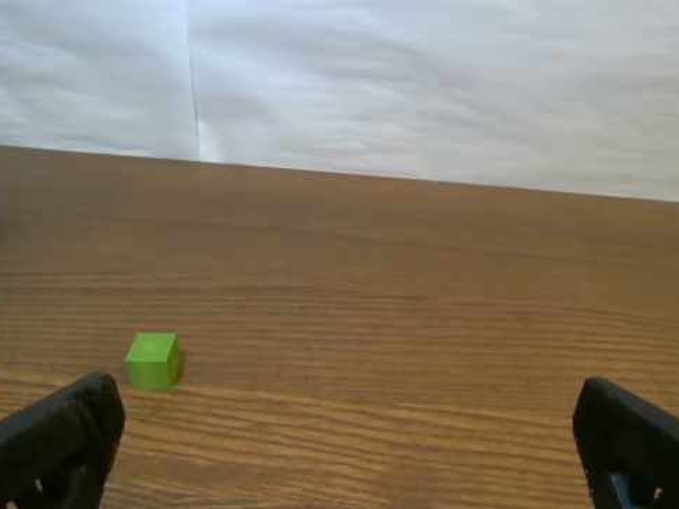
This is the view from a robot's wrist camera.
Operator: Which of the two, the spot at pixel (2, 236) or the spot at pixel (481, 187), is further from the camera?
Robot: The spot at pixel (481, 187) is further.
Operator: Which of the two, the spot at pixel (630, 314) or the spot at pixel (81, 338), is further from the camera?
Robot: The spot at pixel (630, 314) is further.
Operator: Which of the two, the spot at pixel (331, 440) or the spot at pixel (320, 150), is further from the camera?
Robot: The spot at pixel (320, 150) is further.
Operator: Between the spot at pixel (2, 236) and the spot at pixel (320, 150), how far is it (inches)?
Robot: Around 14.6 inches.
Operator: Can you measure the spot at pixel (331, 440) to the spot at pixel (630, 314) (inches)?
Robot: 11.8 inches or so.
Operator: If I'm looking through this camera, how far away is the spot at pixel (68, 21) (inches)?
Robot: 22.1 inches from the camera.
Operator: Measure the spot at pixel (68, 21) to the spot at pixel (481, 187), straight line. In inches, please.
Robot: approx 21.9 inches
